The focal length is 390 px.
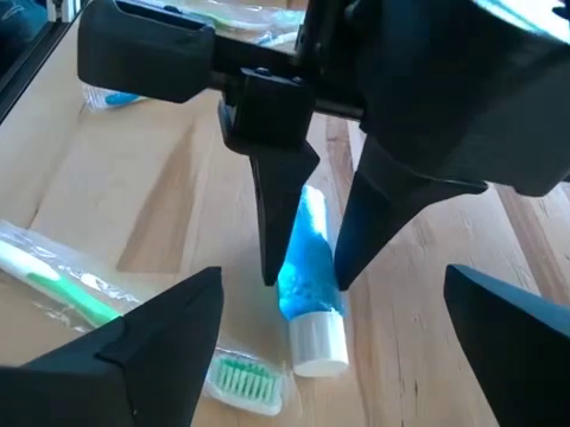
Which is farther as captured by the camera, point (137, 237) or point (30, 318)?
point (137, 237)

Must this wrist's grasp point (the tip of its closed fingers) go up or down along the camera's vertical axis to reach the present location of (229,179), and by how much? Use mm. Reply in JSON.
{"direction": "up", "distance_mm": 38}

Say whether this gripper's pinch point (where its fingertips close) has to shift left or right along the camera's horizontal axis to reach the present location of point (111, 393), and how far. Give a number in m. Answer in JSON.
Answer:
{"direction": "left", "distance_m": 0.041}

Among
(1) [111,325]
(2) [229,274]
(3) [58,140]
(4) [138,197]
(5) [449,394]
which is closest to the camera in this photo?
(1) [111,325]

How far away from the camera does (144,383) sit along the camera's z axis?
0.211 feet

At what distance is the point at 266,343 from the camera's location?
0.554 feet

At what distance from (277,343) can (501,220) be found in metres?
0.145

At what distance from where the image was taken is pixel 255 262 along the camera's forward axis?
194 mm

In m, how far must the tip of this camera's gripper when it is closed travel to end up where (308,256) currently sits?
0.064

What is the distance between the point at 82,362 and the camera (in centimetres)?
5.9

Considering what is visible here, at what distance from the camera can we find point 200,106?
27.0cm

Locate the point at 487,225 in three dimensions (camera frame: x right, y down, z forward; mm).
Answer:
(115, 7, 211)

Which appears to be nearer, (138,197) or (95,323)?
(95,323)

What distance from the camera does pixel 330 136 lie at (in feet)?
0.831

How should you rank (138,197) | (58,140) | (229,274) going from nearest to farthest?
(229,274)
(138,197)
(58,140)

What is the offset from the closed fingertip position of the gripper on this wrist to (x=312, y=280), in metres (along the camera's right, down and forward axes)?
(-0.004, 0.010, 0.056)

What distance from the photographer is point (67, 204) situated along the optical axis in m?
0.214

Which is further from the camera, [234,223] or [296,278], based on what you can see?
[234,223]

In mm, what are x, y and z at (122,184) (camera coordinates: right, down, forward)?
(-92, -17, 224)

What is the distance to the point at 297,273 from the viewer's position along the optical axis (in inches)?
6.58

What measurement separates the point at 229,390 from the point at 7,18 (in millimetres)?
877

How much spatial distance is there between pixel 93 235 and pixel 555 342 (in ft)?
0.659

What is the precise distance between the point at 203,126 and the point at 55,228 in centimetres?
10.6

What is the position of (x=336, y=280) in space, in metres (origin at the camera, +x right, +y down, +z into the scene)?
(0.023, 0.030, 0.172)

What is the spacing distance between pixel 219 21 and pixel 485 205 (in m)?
0.264

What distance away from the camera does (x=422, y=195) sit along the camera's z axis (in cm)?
12.9

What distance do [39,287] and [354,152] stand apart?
18.4 centimetres
